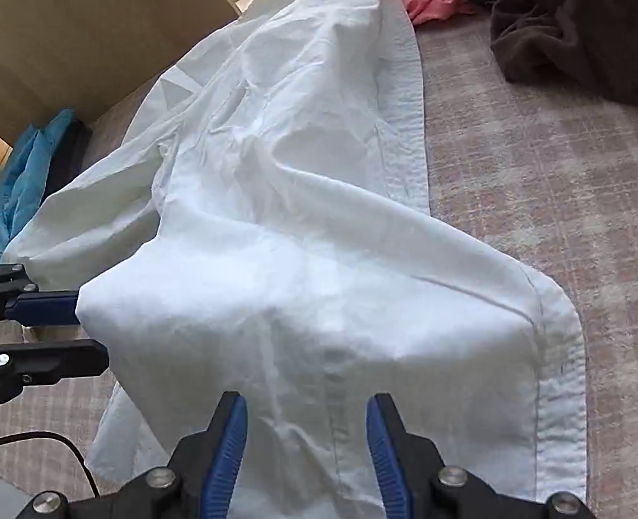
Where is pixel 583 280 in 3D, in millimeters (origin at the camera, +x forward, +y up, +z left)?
(181, -8, -147)

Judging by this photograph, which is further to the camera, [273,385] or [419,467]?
[273,385]

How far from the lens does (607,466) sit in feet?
0.442

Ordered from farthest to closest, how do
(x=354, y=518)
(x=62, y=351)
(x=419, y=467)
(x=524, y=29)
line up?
(x=524, y=29) → (x=354, y=518) → (x=62, y=351) → (x=419, y=467)

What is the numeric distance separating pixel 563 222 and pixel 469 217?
2.36 inches

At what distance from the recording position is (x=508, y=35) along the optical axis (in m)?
0.246

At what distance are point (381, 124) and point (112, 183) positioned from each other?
0.256 meters

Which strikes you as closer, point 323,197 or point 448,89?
point 323,197

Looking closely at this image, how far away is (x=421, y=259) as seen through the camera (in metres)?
0.177

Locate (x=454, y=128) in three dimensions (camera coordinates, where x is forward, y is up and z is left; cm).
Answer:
(26.2, 9.7, -9.8)

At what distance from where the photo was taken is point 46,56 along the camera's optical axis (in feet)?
1.539

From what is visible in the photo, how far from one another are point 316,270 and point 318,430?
0.243 ft

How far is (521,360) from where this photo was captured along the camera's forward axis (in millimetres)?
155

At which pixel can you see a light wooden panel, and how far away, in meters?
[36,15], 0.400 meters

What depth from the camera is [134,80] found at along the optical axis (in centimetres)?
54.1

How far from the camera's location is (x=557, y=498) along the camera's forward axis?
6.2 cm

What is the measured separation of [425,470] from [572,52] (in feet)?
0.897

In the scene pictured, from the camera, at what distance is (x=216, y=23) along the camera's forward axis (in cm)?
47.1
